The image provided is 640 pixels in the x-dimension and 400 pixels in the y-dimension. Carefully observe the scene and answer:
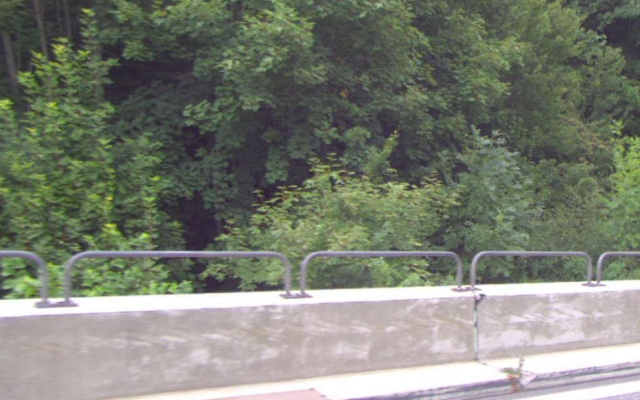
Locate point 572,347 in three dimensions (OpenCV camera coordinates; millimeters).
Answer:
(2929, 1640, 7173)

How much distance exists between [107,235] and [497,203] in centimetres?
789

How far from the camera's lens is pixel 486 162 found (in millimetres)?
13853

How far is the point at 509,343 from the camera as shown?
6.88 metres

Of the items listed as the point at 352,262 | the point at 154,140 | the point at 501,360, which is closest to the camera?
the point at 501,360

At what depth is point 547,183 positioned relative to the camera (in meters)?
18.7

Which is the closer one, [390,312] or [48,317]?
[48,317]

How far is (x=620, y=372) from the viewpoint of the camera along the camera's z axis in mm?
6629

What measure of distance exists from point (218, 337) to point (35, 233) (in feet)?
20.2

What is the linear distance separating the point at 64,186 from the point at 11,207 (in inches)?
34.0

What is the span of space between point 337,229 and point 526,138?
10590mm

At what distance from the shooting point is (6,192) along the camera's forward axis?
1057cm

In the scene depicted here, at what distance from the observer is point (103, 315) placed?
498 centimetres

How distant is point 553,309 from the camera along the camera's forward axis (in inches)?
282

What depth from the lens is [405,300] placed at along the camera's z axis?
6.27 meters

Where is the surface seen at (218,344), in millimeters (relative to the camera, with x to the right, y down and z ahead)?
(-841, 1163, 5367)

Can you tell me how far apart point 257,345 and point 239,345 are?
16 cm

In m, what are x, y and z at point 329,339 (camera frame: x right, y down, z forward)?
(0.09, 1.24, 5.87)

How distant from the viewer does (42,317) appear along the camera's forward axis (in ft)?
15.7

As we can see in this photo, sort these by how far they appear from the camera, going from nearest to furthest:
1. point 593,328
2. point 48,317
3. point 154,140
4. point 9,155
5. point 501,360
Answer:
point 48,317 → point 501,360 → point 593,328 → point 9,155 → point 154,140

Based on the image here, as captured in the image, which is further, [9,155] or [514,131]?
[514,131]

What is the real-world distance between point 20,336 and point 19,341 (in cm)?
5

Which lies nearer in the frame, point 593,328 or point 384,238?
point 593,328
